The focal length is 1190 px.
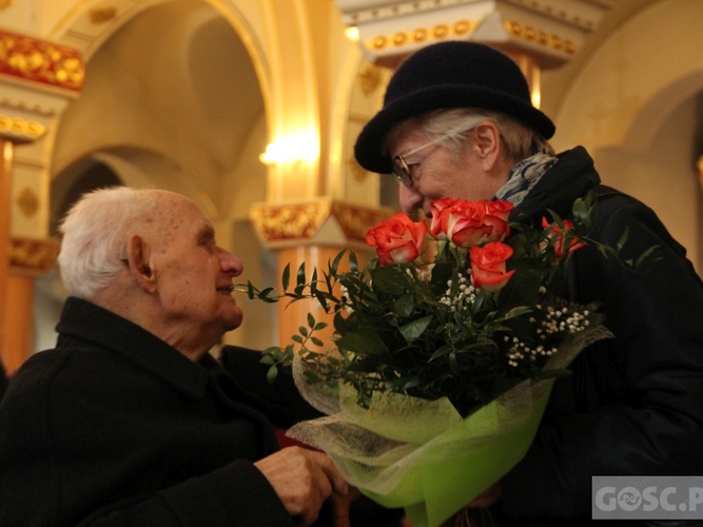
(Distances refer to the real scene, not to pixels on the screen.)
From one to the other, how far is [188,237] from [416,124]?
70 cm

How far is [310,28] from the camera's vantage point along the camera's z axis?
36.4 ft

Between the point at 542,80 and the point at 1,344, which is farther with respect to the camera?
the point at 542,80

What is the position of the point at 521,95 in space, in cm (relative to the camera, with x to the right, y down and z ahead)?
(36, -35, 252)

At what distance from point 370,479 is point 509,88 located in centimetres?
90

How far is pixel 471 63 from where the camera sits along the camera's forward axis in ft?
8.21

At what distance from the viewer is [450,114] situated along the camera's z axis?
97.9 inches

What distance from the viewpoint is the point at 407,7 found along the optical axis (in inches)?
225

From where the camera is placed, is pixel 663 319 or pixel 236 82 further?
pixel 236 82

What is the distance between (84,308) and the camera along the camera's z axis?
2.80 m

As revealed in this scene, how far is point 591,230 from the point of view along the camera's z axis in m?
2.10

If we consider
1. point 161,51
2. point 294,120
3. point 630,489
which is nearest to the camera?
point 630,489

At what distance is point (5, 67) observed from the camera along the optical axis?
845 cm

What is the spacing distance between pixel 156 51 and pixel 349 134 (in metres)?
4.87

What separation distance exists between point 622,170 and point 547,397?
1052cm

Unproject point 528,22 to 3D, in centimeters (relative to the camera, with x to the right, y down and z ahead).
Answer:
(85, -116, 575)

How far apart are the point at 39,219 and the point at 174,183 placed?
2.83m

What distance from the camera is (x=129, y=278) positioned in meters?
2.84

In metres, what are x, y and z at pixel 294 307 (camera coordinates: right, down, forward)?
(-0.49, 0.38, 10.32)

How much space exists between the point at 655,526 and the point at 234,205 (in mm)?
14343

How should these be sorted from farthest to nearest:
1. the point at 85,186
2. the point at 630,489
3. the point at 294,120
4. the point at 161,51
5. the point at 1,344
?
1. the point at 85,186
2. the point at 161,51
3. the point at 294,120
4. the point at 1,344
5. the point at 630,489

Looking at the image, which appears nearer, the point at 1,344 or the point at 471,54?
the point at 471,54

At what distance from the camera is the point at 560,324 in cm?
204
